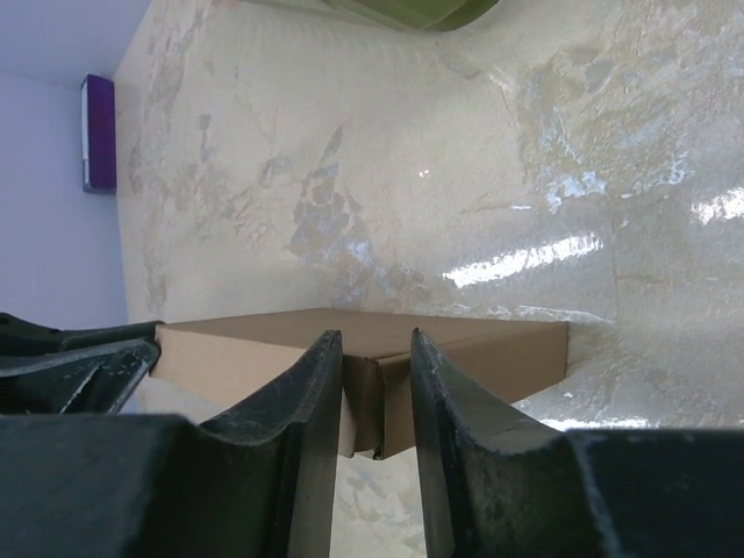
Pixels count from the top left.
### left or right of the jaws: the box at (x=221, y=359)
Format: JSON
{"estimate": "left"}

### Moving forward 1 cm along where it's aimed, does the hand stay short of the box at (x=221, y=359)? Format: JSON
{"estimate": true}

